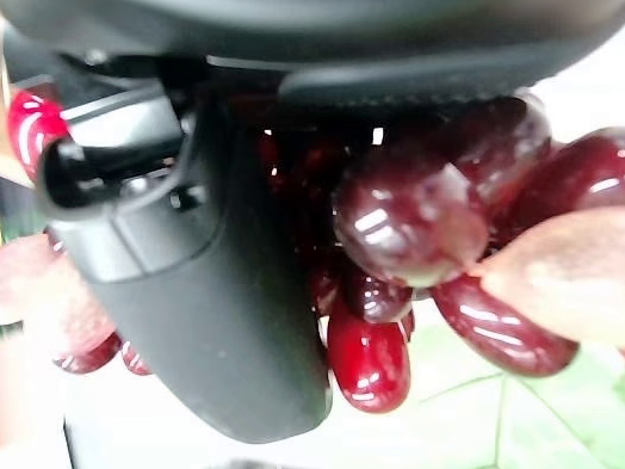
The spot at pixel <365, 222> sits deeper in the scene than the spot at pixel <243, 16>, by 0.9 in.
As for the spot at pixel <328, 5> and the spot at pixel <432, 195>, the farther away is the spot at pixel <432, 195>.
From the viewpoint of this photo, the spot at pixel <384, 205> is 2.4 in away.
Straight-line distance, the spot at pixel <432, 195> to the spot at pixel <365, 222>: 0.5 in.
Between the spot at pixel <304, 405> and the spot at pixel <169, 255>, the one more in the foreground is the spot at pixel <169, 255>.
